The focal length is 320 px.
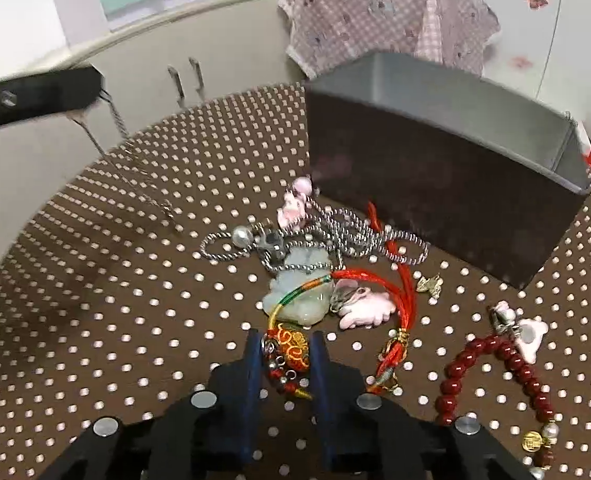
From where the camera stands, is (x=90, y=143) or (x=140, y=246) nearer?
(x=140, y=246)

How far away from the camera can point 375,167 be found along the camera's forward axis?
15.2 centimetres

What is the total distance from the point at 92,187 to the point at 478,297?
0.28m

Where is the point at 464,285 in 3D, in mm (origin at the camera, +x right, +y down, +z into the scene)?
(87, 22, 149)

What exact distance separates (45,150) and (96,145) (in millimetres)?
121

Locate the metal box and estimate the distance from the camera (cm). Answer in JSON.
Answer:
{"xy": [442, 191], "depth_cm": 13.6}

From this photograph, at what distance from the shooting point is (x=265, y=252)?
0.539 feet

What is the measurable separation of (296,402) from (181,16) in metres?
0.82

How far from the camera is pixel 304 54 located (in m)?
0.95

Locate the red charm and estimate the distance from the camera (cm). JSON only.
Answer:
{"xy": [291, 353], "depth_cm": 11.4}

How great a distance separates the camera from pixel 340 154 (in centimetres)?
16.0

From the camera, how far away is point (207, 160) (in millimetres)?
231

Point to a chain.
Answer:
(117,120)

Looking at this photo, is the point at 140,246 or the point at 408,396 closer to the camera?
the point at 408,396

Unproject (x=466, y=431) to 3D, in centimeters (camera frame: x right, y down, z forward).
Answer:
(4.2, 4.5, 5.9)

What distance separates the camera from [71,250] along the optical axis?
180mm

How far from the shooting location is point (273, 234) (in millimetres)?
171

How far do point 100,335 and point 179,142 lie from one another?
0.17 m

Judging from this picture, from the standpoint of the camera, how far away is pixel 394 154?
0.14m
